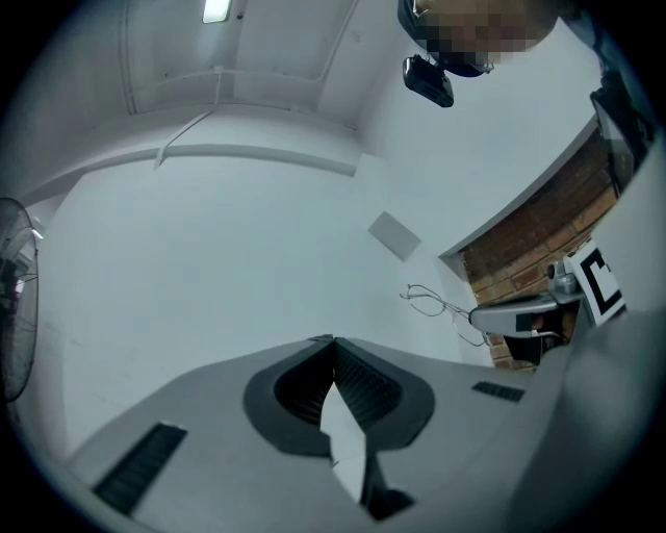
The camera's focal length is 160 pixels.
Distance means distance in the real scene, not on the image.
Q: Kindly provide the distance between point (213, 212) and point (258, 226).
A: 8.2 inches.
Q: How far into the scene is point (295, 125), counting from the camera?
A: 40.4 inches.
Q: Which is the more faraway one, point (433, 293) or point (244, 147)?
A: Point (244, 147).
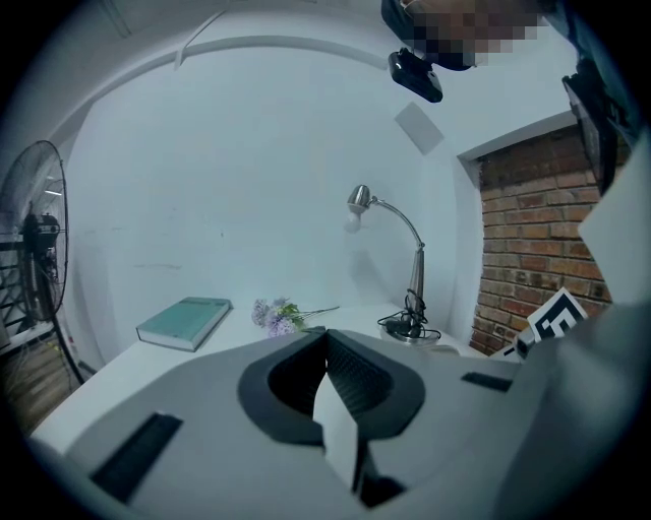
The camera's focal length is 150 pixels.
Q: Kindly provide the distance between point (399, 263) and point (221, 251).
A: 26.7 inches.
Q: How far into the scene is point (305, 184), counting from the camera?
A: 19.9 inches.
